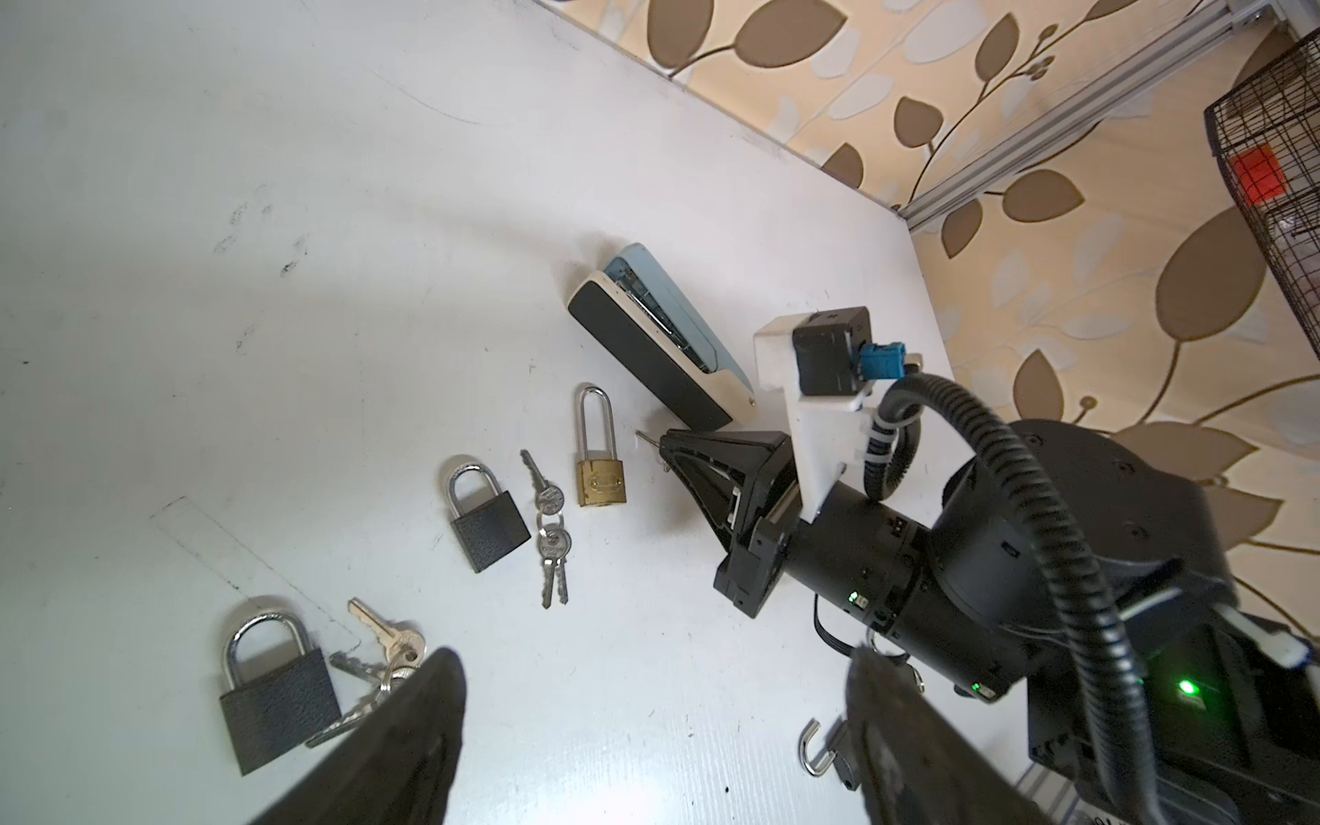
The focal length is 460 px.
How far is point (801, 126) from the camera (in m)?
0.598
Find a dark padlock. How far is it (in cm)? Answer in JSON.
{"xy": [277, 709], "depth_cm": 17.7}
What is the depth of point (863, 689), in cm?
8.6
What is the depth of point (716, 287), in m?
0.423
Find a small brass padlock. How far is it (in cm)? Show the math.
Location: (602, 488)
Edge pixels: (591, 385), (603, 504)
Span in the image = sqrt((603 - 591)**2 + (504 - 385)**2) = 120 px
True span ~ 7.7 cm
Distance = focal length * true span / span in the image = 460 * 7.7 / 120 = 29.5 cm
